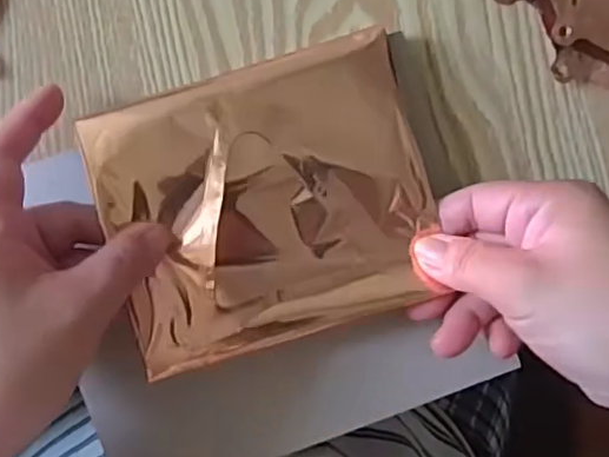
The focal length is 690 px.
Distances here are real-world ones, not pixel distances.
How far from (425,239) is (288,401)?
10.0cm

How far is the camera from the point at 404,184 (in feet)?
1.00

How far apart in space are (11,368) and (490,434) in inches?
15.59

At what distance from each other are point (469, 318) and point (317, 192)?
0.09 meters

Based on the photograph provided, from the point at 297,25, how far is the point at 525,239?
13.9 centimetres

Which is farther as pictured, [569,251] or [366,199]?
[366,199]

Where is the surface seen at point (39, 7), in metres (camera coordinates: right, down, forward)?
(-0.121, -0.101, 0.305)

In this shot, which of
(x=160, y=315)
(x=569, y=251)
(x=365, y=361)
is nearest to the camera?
(x=569, y=251)

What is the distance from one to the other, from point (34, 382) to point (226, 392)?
109 millimetres

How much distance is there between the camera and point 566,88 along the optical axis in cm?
33.2

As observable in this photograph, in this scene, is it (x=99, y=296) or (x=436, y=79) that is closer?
(x=99, y=296)

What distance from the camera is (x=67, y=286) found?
249mm

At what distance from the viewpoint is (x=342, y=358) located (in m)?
0.32

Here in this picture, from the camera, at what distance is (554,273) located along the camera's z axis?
0.828 feet

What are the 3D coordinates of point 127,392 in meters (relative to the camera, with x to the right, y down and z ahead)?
(-0.081, 0.075, 0.314)

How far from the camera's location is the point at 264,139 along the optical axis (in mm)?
298

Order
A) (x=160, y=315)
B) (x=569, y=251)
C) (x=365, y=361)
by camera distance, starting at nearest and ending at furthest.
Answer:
1. (x=569, y=251)
2. (x=160, y=315)
3. (x=365, y=361)

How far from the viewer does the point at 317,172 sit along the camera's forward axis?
0.30m

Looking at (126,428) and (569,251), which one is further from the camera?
(126,428)

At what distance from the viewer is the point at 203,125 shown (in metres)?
0.29

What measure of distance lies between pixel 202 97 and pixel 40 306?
0.11 metres

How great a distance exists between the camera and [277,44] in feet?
1.04

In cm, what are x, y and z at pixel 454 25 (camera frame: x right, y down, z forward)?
(7.0, -9.5, 32.5)
